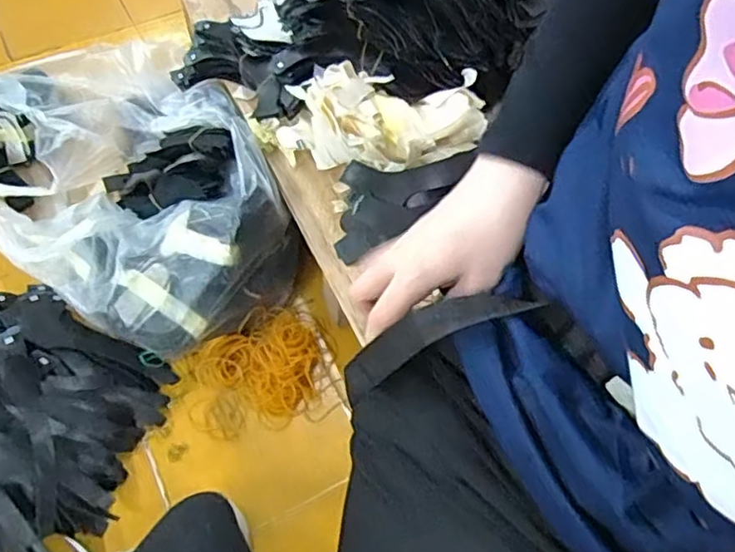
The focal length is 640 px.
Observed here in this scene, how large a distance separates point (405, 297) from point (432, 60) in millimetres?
358

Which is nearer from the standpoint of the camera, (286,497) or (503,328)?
(503,328)

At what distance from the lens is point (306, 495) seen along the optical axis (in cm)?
63.7

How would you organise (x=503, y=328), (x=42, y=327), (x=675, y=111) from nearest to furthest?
(x=675, y=111)
(x=503, y=328)
(x=42, y=327)

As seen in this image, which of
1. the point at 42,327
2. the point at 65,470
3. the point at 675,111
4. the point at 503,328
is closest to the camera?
the point at 675,111

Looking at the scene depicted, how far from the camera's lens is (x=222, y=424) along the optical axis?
666 millimetres

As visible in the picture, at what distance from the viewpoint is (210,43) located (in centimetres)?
74.6

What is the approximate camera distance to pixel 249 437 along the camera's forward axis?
26.00 inches

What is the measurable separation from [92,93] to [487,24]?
497mm

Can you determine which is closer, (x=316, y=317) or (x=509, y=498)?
(x=509, y=498)

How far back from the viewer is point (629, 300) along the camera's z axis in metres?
0.25

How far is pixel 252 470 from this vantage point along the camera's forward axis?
0.65 metres

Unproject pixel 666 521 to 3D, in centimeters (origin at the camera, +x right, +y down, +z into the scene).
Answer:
(13.4, 11.0, 30.1)

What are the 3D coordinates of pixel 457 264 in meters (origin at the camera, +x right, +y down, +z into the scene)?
(0.053, -0.007, 0.384)

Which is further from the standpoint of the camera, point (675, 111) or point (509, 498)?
point (509, 498)

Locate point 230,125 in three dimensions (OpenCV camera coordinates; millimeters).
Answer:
(-154, -168, 698)

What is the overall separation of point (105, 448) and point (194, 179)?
28.2cm

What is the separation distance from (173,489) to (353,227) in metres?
0.31

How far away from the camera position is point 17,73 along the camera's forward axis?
2.538 ft

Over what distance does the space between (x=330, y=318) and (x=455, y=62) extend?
1.019 ft

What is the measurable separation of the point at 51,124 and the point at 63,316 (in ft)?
0.78

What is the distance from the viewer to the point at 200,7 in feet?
2.77

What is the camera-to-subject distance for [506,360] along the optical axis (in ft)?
1.15
